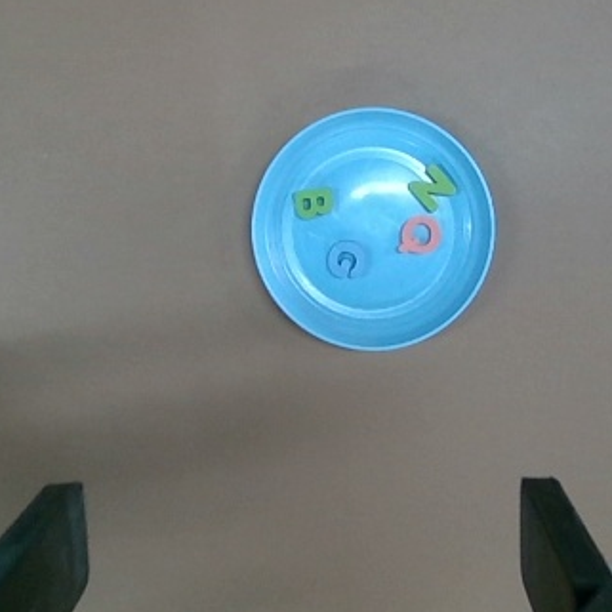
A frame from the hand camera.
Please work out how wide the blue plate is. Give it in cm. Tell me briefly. Around 19.7 cm, I'd say.
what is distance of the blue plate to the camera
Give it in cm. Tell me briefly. That's 62.2 cm.
